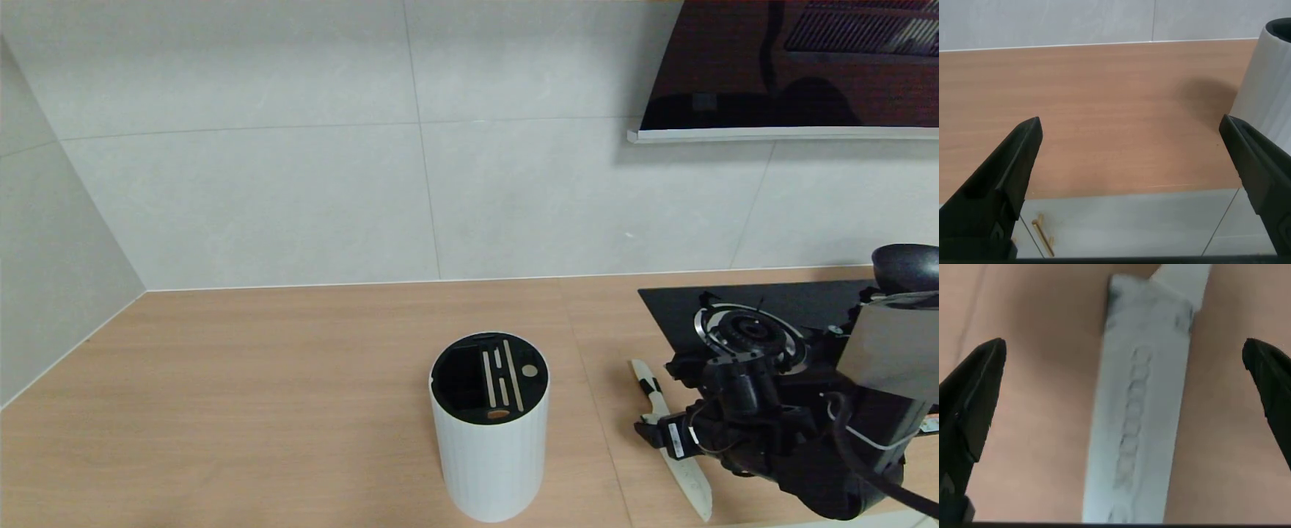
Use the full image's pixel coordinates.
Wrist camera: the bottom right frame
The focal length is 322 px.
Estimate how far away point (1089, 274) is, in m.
0.204
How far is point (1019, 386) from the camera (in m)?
0.195
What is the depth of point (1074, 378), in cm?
19.6
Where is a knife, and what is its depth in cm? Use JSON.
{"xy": [1133, 433], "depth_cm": 17.9}
